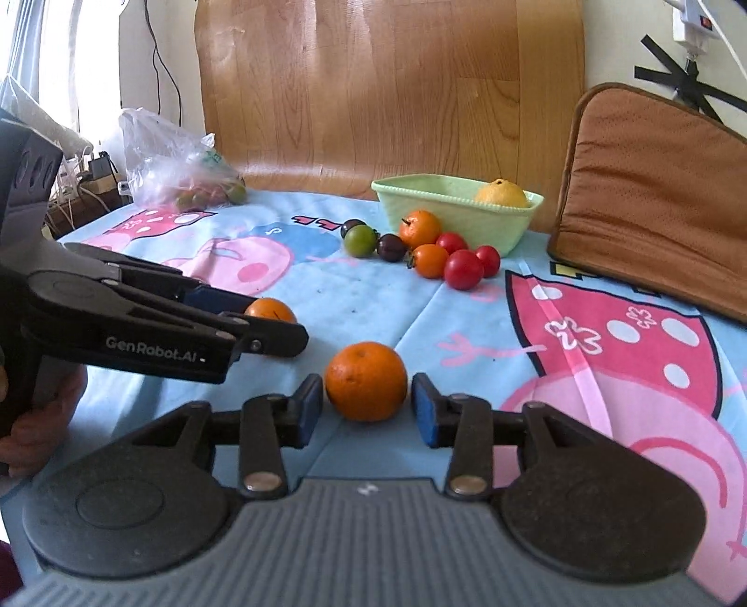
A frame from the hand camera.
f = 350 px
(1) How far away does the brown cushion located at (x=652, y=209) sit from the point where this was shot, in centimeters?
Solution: From the viewpoint of this photo, the brown cushion located at (x=652, y=209) is 32.8 centimeters away.
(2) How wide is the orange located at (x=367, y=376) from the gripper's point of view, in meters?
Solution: A gripper closing on the orange located at (x=367, y=376) needs an opening of about 0.032 meters.
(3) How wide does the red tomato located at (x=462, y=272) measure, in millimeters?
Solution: The red tomato located at (x=462, y=272) has a width of 29 millimeters.
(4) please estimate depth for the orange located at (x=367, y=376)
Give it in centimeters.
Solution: From the viewpoint of this photo, the orange located at (x=367, y=376) is 12.7 centimeters away.
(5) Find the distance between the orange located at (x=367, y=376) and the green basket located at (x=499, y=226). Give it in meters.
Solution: A string stretched from the orange located at (x=367, y=376) to the green basket located at (x=499, y=226) would measure 0.225 meters.
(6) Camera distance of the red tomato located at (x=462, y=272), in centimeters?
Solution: Looking through the camera, the red tomato located at (x=462, y=272) is about 24.9 centimeters away.
